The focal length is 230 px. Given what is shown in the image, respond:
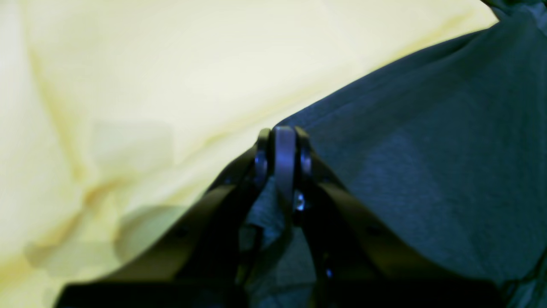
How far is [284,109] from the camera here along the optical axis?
19.2 centimetres

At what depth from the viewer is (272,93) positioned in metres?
0.19

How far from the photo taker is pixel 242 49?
7.67 inches

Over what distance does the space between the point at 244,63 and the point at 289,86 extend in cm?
4.2

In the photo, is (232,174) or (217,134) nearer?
(232,174)

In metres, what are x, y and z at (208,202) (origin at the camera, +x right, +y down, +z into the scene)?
(-0.023, 0.015, 0.077)

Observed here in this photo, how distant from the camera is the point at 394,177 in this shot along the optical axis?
18.8 centimetres

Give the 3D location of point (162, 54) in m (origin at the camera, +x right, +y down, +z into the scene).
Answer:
(-0.088, -0.077, 0.176)

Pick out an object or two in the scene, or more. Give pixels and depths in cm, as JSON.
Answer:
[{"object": "T-shirt", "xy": [427, 170], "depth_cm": 19.8}]

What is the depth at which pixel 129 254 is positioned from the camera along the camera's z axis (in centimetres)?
14.5

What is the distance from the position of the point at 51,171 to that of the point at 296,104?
174 millimetres

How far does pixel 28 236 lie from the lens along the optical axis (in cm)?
13.4

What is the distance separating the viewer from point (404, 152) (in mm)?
195

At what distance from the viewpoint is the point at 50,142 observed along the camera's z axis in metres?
0.15

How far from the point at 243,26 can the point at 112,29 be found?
9.9cm

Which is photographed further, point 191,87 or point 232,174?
point 191,87

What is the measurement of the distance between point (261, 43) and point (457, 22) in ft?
0.83

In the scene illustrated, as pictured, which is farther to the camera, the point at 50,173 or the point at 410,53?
the point at 410,53
